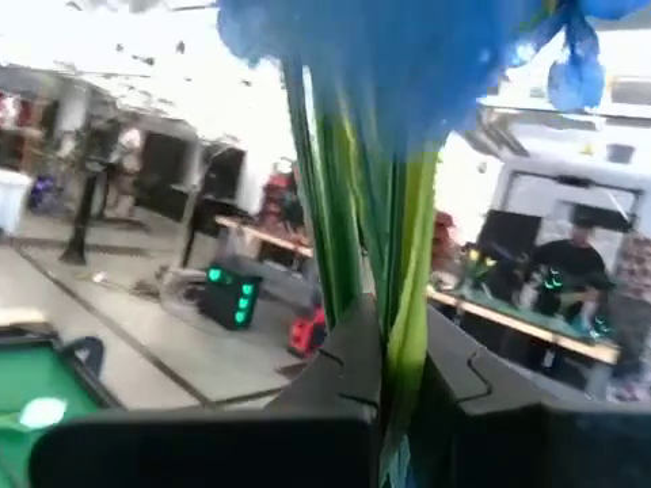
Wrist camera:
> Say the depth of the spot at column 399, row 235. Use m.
approximately 0.083 metres
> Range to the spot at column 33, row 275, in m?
approximately 3.405 metres
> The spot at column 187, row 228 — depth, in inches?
approximately 168.8 inches
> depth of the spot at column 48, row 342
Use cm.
approximately 77.1 centimetres
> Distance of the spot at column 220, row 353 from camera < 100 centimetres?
no
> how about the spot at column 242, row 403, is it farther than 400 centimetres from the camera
no
